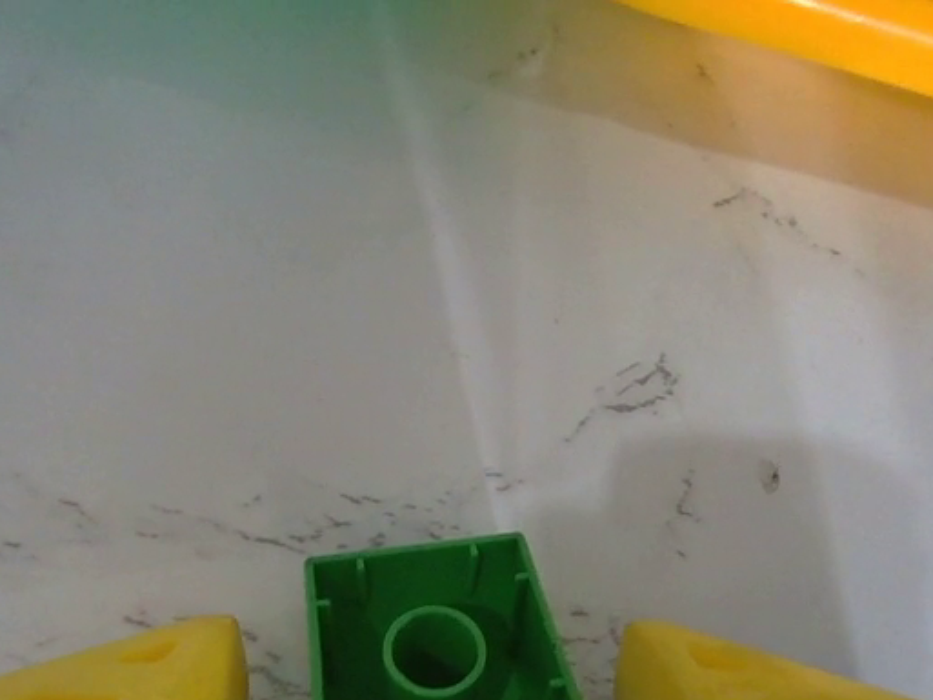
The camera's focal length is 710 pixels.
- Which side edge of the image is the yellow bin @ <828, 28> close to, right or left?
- right
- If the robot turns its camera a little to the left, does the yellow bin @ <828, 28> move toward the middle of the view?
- no
